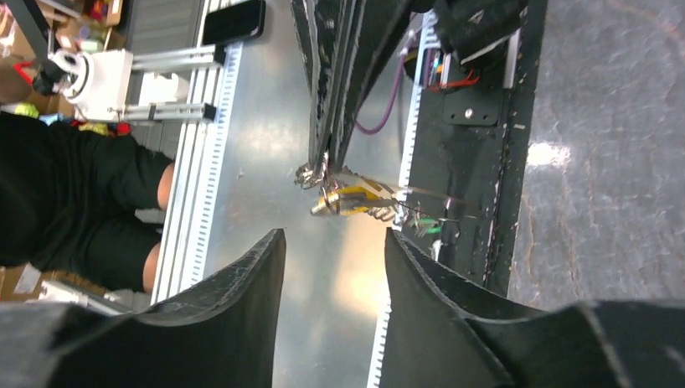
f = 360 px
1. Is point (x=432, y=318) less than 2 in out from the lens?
No
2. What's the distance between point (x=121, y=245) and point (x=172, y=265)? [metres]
Around 0.277 m
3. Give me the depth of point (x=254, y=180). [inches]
Around 24.4 in
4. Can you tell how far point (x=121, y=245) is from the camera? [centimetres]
Around 86.4 cm
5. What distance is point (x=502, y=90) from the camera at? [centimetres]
Around 45.4 cm
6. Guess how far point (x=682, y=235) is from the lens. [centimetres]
Around 36.7 cm
